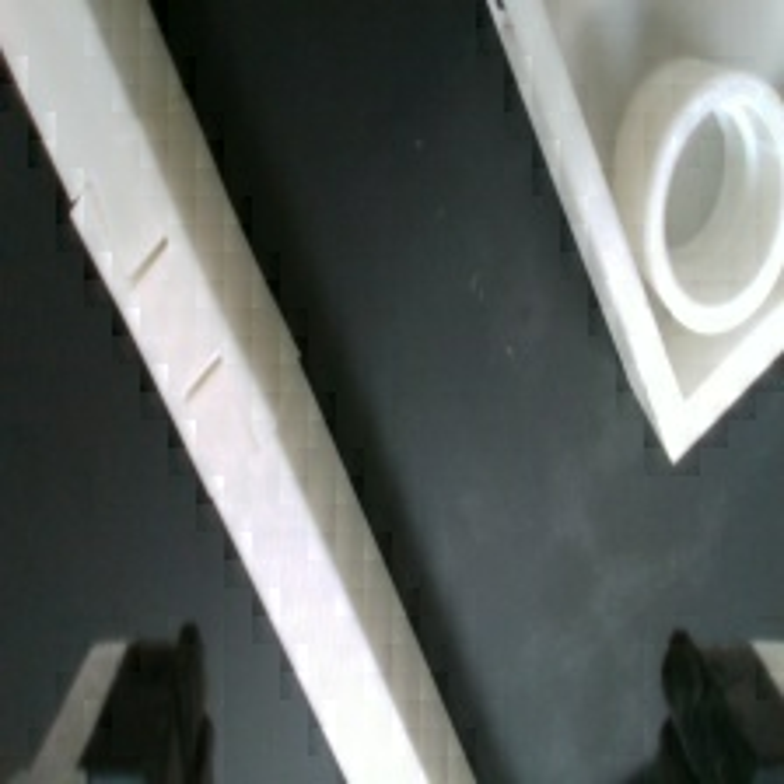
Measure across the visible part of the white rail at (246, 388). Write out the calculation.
Actual size ≈ 3.4 cm
Edges: (173, 419), (298, 366)
Apparent size = √((298 - 173)² + (419 - 366)²) = 136 px
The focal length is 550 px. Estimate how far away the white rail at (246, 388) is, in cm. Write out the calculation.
Distance from the camera = focal length · actual size / apparent size = 550 · 3.4 / 136 = 13.8 cm
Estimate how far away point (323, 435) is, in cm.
16.2
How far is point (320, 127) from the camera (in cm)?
15.0
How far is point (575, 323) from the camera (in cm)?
15.9
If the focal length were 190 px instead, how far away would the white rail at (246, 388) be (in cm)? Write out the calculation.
Distance from the camera = focal length · actual size / apparent size = 190 · 3.4 / 136 = 4.8 cm
